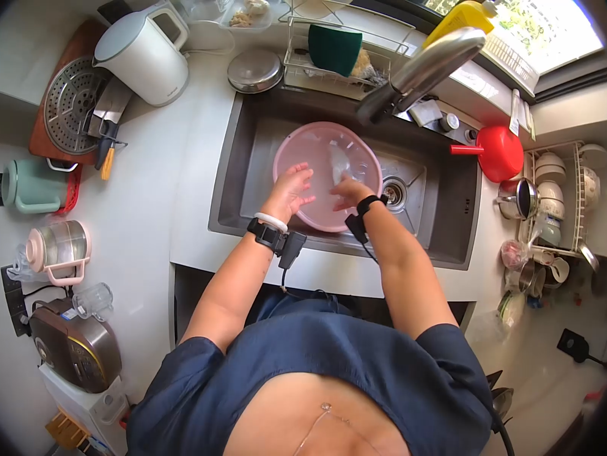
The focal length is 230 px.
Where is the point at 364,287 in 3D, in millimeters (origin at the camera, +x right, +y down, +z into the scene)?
(149, 145, 542)

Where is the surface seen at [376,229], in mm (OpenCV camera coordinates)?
(140, 4, 436)

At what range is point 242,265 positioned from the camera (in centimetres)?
36.5

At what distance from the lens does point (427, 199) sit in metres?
0.764

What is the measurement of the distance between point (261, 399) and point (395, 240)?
1.042 ft

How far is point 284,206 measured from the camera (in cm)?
41.1

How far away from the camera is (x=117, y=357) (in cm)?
46.0

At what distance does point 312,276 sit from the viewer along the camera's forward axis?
0.546 metres

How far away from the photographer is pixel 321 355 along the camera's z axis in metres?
0.228

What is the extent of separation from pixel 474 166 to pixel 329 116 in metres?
0.485

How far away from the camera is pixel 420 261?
32.7 cm

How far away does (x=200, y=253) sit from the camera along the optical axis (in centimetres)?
52.1

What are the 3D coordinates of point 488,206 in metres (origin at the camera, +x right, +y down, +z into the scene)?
(0.600, -0.064, 0.576)

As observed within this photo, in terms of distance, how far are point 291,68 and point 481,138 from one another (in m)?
0.589

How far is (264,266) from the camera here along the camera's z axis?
39.0 cm

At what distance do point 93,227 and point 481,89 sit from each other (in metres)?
1.401

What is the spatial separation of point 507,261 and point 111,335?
1.284 meters

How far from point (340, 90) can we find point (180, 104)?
0.406 metres
